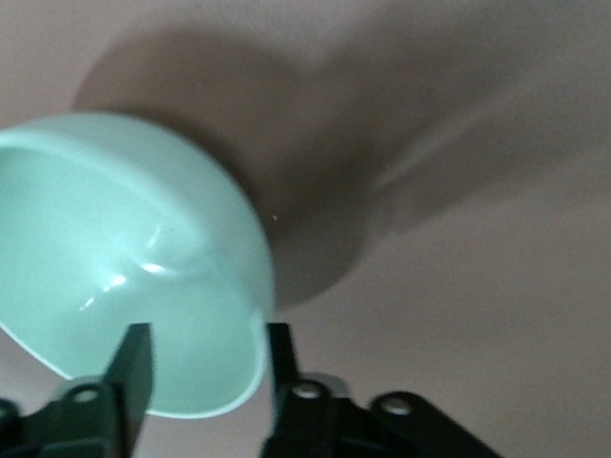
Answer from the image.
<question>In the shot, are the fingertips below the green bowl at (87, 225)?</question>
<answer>yes</answer>
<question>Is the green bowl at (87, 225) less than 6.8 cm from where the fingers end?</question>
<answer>no</answer>
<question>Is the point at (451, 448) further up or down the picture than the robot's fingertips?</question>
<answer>down</answer>
